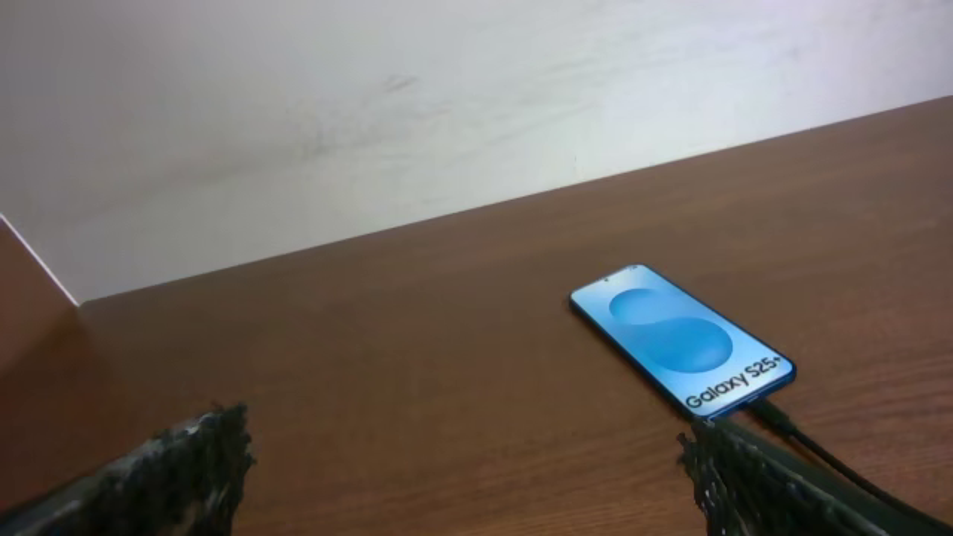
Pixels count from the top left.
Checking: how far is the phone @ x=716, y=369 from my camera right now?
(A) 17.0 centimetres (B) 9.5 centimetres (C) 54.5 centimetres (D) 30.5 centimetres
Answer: (D) 30.5 centimetres
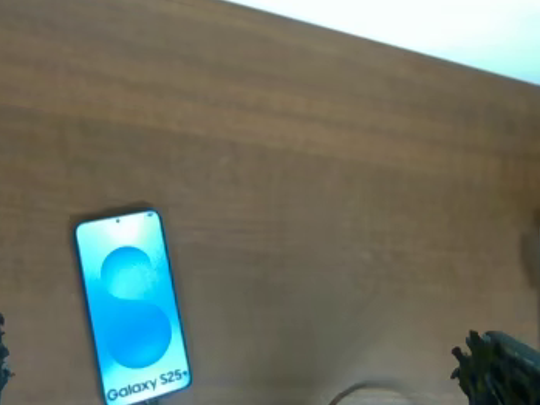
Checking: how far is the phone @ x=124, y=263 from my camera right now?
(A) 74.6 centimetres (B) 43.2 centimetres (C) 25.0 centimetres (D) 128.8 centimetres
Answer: (B) 43.2 centimetres
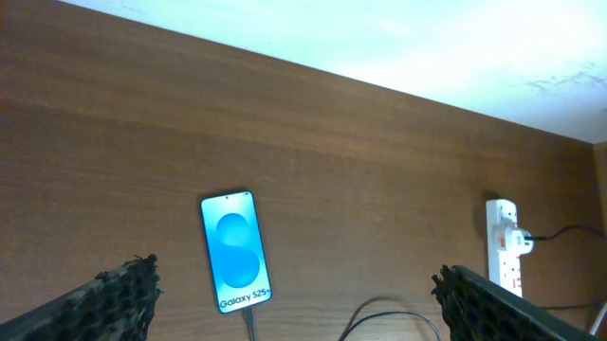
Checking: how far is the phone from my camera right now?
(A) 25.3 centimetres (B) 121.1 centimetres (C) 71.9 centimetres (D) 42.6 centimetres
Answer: (D) 42.6 centimetres
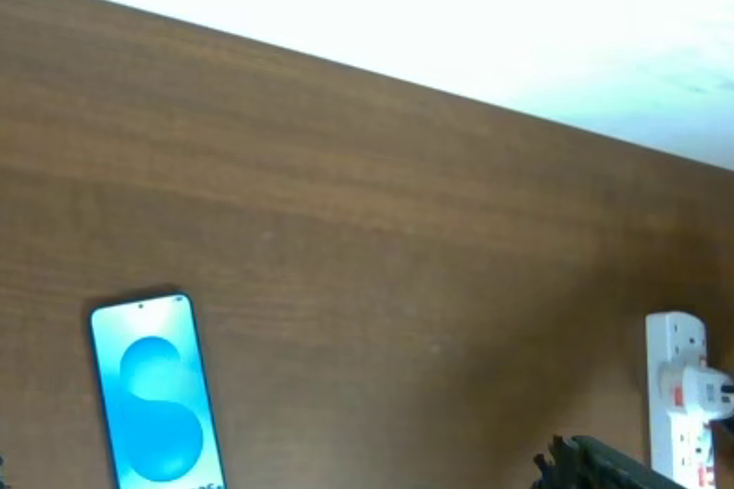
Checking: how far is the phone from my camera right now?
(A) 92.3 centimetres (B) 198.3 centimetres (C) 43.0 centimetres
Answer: (C) 43.0 centimetres
